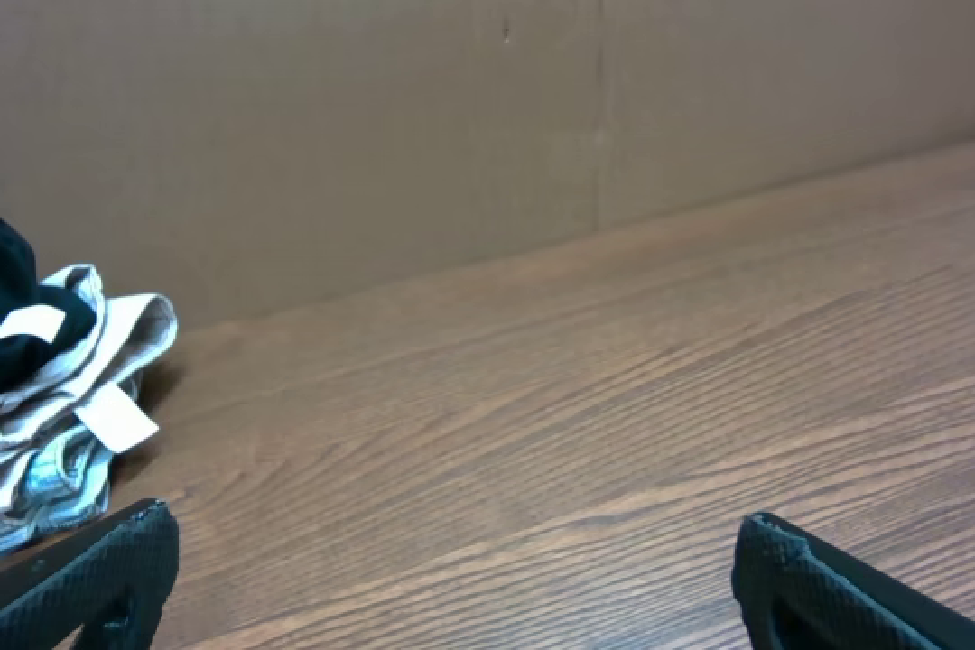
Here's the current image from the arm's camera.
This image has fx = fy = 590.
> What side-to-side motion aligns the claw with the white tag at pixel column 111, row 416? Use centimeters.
My estimate is 23.7 centimeters to the left.
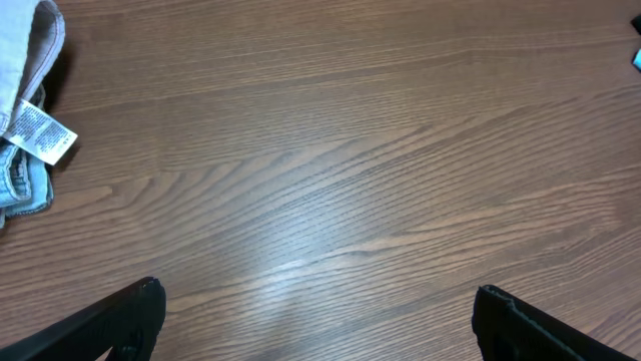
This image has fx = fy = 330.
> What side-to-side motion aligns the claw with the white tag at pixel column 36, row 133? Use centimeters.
My estimate is 25.1 centimeters to the left.
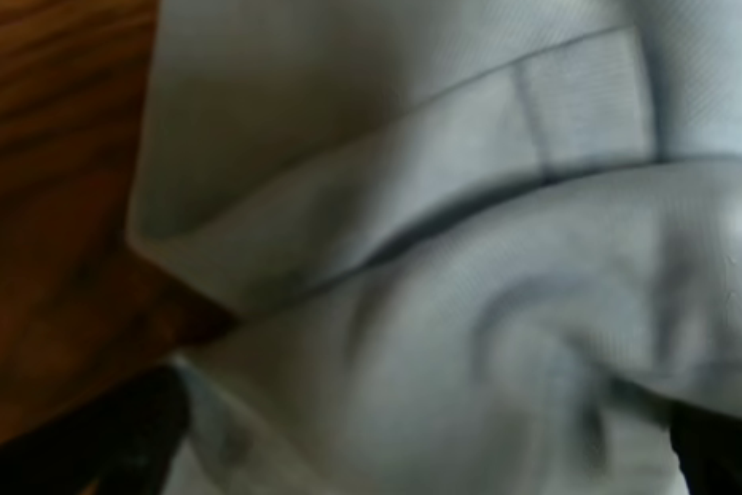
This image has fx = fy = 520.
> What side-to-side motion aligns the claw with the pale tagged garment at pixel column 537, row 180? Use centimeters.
My estimate is 2.0 centimeters to the right.
